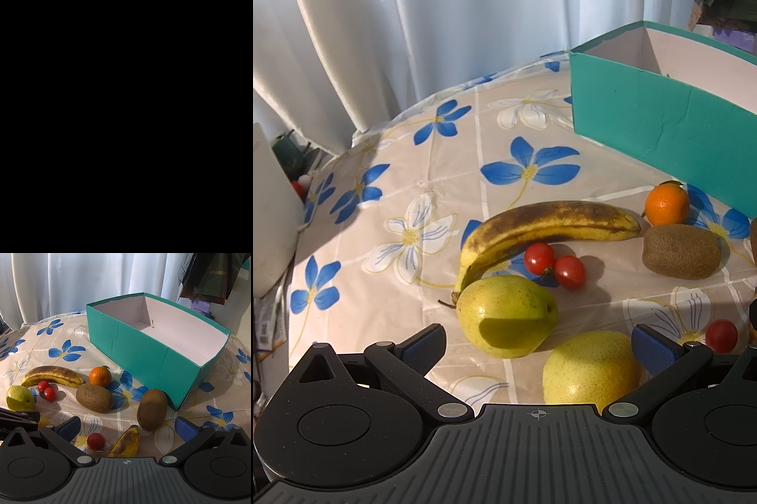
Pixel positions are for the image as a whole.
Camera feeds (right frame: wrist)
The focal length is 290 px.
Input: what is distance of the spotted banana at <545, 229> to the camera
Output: 23.8 centimeters
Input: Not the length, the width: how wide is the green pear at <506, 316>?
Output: 6.3 centimeters
